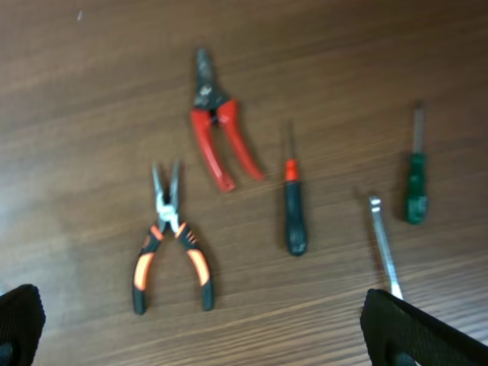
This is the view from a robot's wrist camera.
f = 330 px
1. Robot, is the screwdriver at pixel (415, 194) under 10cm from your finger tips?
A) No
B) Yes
A
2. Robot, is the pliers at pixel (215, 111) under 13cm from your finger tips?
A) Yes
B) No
B
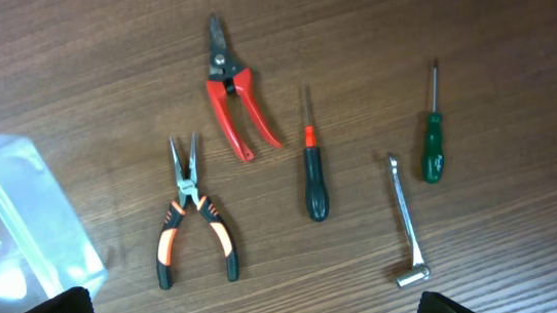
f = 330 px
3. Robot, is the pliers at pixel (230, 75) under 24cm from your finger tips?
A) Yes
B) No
B
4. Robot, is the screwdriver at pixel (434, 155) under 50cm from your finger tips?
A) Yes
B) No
A
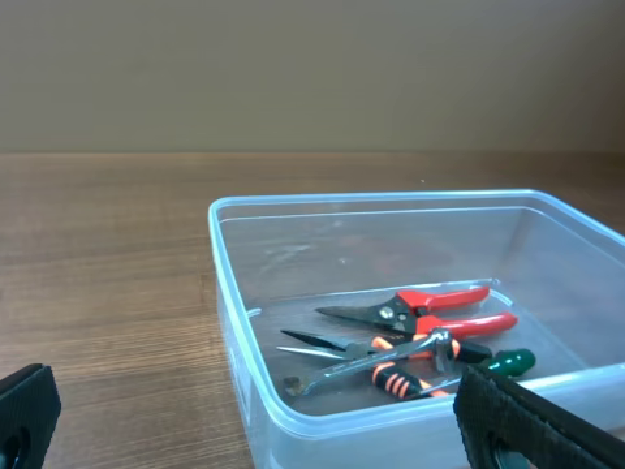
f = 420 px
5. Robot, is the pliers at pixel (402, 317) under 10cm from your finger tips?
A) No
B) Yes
A
